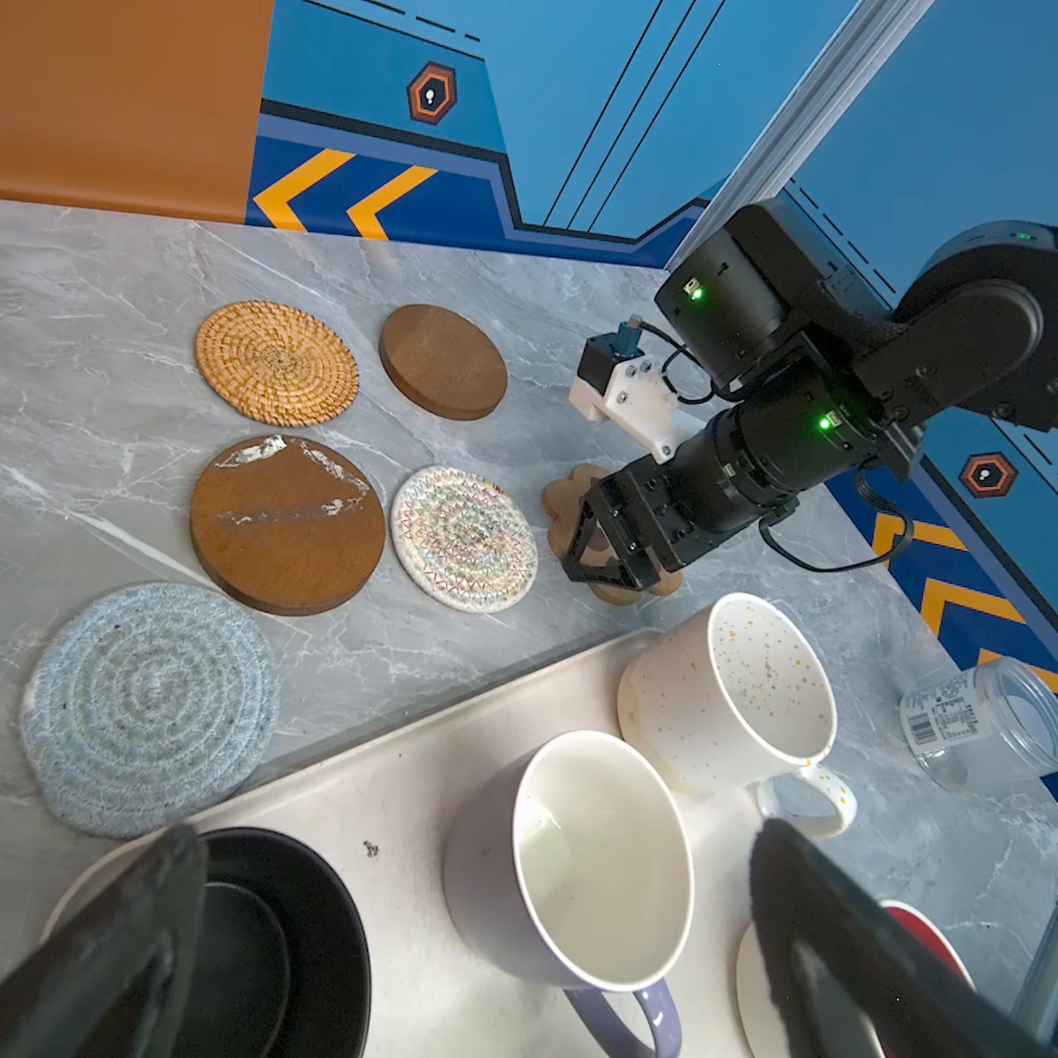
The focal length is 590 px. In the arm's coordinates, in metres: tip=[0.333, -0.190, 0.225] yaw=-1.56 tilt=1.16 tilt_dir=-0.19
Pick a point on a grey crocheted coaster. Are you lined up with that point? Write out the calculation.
Grey crocheted coaster: at (150, 706)
Spot straight below the gripper: (258, 952)
Error right in the image ~ -0.066 m
Error up in the image ~ 0.086 m
Image right, in the arm's axes = (cos(yaw), sin(yaw)) = (cos(-1.56), sin(-1.56)) = (0.011, -1.000)
Image up, in the arm's axes = (-sin(yaw), cos(yaw)) = (1.000, 0.011)
Move = error right * image right + error up * image up = -0.066 * (0.011, -1.000) + 0.086 * (1.000, 0.011) = (0.085, 0.067) m
New position = tip + move = (0.333, -0.190) + (0.085, 0.067) = (0.418, -0.123) m
Length of the move = sqrt(0.085**2 + 0.067**2) = 0.108 m
Lined up (within 0.02 m)? 0.108 >= 0.02, so no
